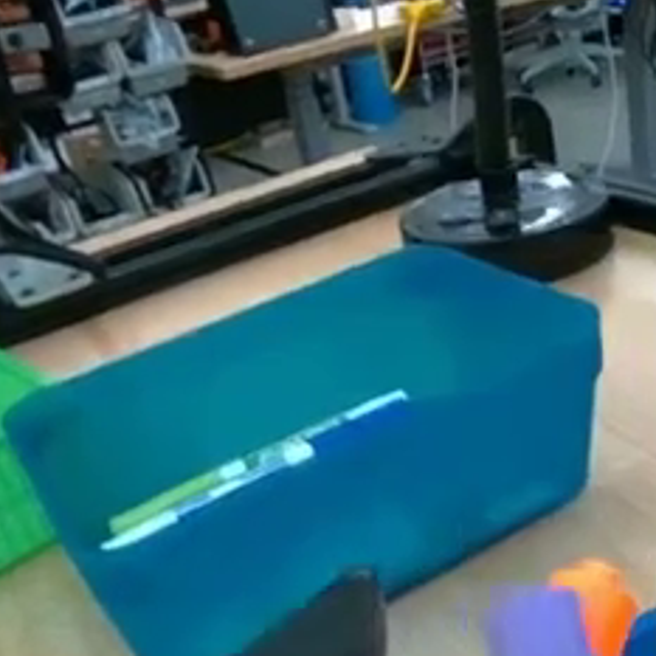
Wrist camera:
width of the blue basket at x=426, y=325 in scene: 17.9 cm
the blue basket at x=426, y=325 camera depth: 38.7 cm
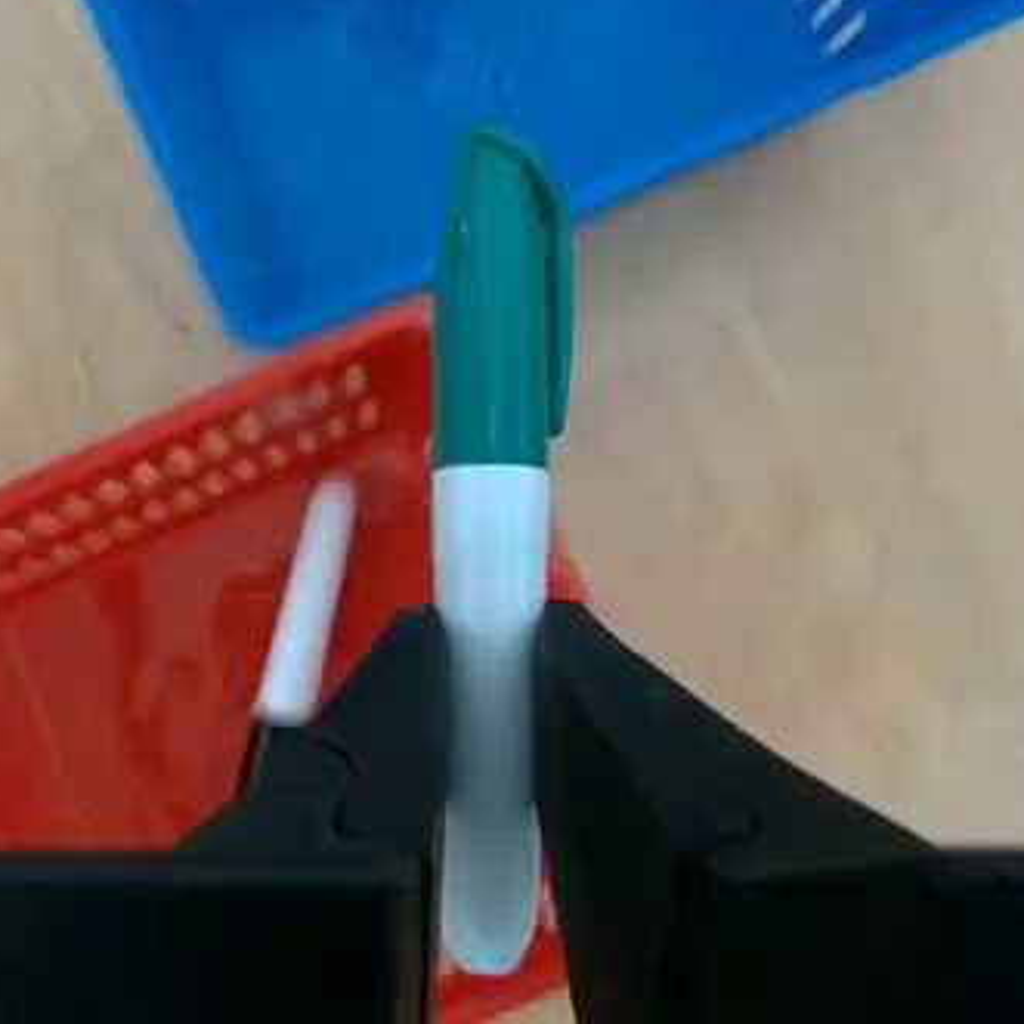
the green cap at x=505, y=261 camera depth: 9.9 cm
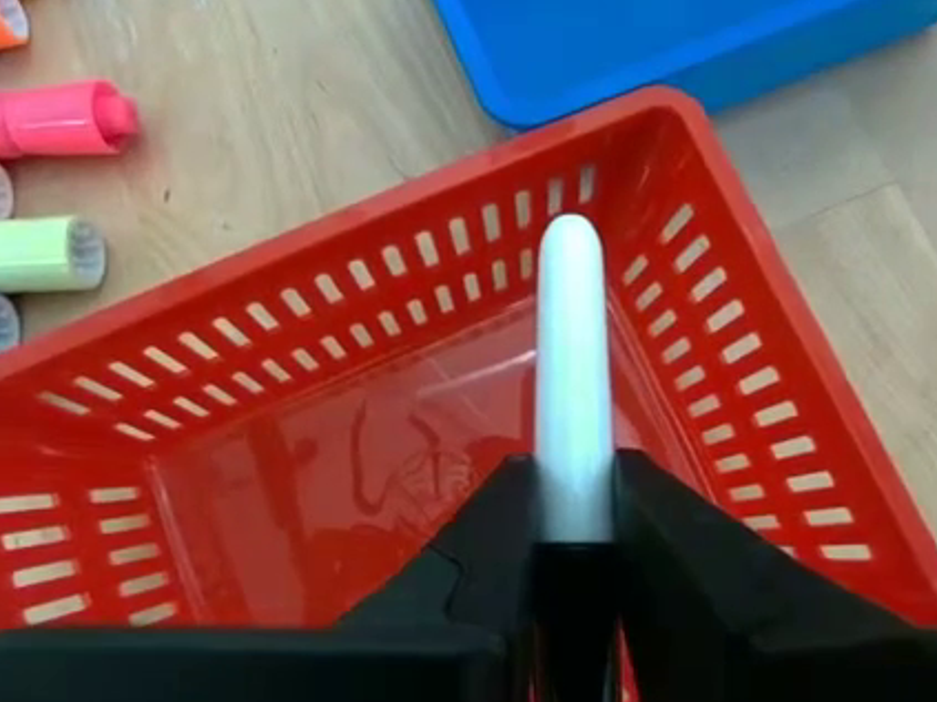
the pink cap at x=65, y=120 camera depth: 17.8 cm
